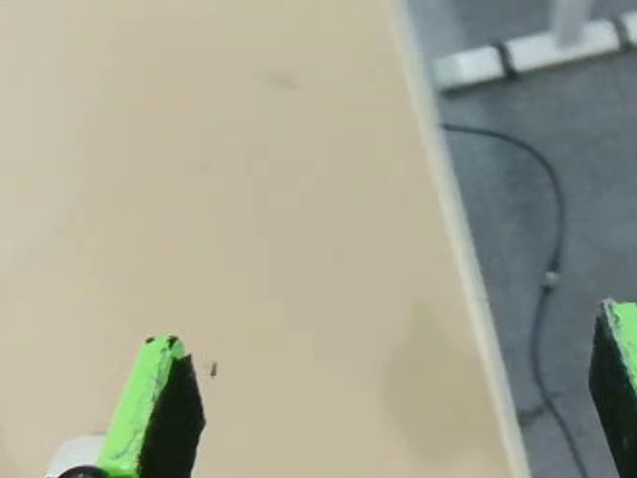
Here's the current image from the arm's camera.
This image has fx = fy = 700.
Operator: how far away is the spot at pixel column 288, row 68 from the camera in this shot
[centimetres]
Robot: approximately 41.4 cm
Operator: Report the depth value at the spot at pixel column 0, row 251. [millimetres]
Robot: approximately 440 mm
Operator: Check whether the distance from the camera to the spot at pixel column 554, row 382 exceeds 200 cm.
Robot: no
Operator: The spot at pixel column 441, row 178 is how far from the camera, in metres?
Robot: approximately 0.379 m
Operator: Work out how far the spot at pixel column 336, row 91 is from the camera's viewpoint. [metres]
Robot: approximately 0.403 m
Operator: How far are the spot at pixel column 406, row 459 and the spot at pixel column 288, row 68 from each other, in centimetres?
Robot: approximately 23.6 cm
